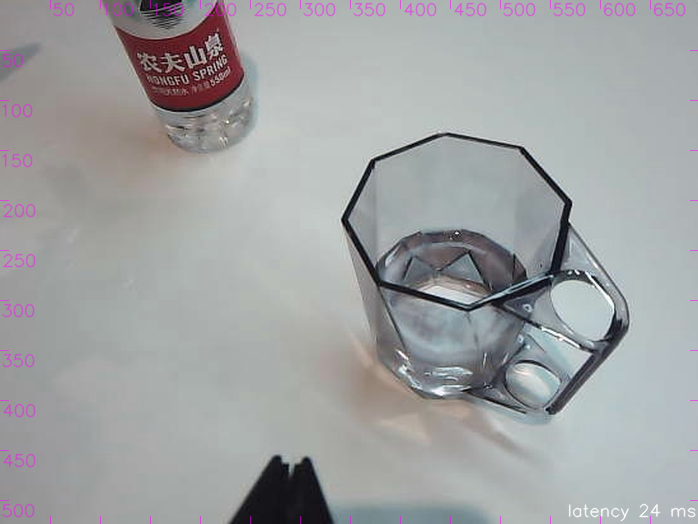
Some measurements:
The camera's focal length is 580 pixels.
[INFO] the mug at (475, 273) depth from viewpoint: 28 centimeters
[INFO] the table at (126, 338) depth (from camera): 30 centimeters
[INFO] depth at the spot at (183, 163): 37 centimeters
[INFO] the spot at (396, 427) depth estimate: 27 centimeters
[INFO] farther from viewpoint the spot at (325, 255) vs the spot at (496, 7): the spot at (496, 7)
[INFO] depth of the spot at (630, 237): 32 centimeters
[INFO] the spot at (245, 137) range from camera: 38 centimeters
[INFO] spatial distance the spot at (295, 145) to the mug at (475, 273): 16 centimeters
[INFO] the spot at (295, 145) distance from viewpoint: 37 centimeters
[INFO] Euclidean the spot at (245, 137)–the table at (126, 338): 15 centimeters
